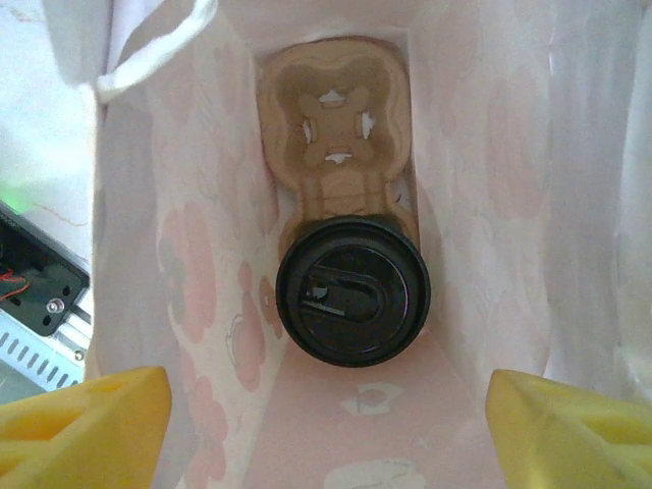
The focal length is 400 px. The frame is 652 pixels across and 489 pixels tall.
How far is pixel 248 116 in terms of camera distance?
259mm

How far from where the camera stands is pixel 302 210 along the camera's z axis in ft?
0.993

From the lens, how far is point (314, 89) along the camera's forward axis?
30.8 centimetres

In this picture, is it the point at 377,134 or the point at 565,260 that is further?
the point at 377,134

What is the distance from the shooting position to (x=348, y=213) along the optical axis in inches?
11.85

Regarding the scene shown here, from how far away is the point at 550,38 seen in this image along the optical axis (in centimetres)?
11.3

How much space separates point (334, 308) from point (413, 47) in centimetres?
17.6

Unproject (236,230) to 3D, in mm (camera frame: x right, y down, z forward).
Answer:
(-46, -7, 210)

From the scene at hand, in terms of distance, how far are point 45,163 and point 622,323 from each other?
40.7cm

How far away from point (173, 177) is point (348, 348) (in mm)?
136

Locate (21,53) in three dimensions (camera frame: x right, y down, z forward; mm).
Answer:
(-250, -158, 328)

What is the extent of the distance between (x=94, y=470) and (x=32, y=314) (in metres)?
0.368

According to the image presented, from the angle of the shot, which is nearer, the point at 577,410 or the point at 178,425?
the point at 577,410

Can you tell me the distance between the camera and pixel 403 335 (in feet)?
0.736

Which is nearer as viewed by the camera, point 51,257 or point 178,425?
point 178,425

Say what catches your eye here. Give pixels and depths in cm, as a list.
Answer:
- takeout coffee [354, 290]: 21.8 cm
- bag [209, 265]: 16.7 cm

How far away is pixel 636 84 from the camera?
8.0 centimetres

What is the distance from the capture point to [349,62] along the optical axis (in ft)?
0.918
